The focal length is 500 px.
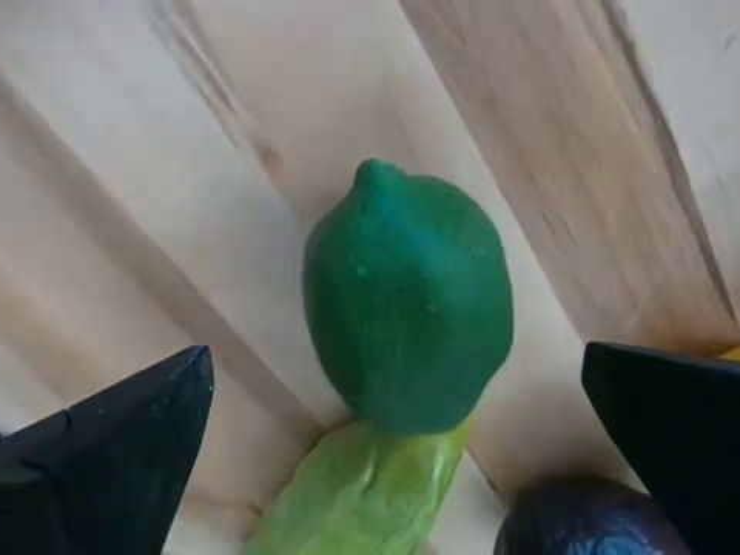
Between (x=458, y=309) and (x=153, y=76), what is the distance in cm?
9.3

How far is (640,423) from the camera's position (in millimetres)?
90

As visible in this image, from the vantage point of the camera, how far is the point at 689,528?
81 millimetres

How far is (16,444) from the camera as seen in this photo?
6.2cm

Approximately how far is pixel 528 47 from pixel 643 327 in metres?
0.095

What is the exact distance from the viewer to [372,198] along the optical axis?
10.3 centimetres

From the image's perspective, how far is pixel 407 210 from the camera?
10.3 centimetres

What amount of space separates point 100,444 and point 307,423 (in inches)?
4.47

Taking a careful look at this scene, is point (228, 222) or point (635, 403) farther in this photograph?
point (228, 222)

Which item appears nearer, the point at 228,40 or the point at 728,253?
the point at 228,40

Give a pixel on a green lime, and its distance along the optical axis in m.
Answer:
(407, 298), 0.103 m

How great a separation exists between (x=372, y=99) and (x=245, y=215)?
1.82 inches

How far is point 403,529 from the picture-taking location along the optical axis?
144 mm

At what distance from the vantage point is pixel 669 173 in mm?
137

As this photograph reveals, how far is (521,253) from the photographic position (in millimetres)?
147

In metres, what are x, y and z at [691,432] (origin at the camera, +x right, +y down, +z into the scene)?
(0.051, 0.024, 0.079)

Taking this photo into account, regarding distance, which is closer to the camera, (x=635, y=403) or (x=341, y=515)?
(x=635, y=403)

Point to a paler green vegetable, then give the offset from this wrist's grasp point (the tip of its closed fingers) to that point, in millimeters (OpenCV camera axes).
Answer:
(361, 494), offset (-10, 44, 35)

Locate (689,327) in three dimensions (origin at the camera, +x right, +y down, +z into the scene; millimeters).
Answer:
(102, 16, 161)
